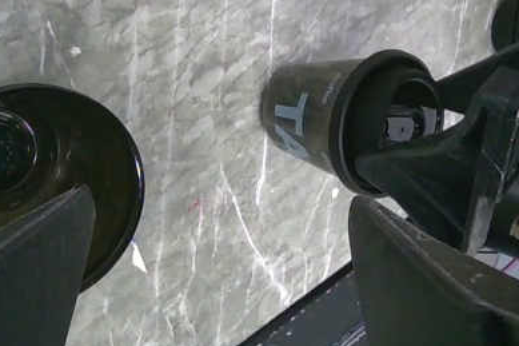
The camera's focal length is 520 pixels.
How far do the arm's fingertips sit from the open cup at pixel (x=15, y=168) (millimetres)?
171 millimetres
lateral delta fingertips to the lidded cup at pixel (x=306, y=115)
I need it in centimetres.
5 centimetres to the right
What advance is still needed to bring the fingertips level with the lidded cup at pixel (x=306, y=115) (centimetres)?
14 centimetres
